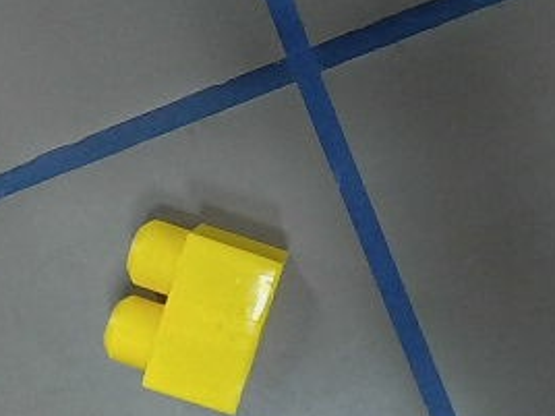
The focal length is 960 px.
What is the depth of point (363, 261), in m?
0.392
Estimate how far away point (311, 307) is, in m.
0.395
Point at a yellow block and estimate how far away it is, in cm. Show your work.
Location: (201, 317)
Endpoints: (163, 394), (217, 229)
Apparent size = sqrt((217 - 163)^2 + (394 - 229)^2) = 174 px
True size ≈ 6.6 cm
Distance = focal length * true size / apparent size = 960 * 6.6 / 174 = 36.4 cm
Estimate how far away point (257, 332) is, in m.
0.363
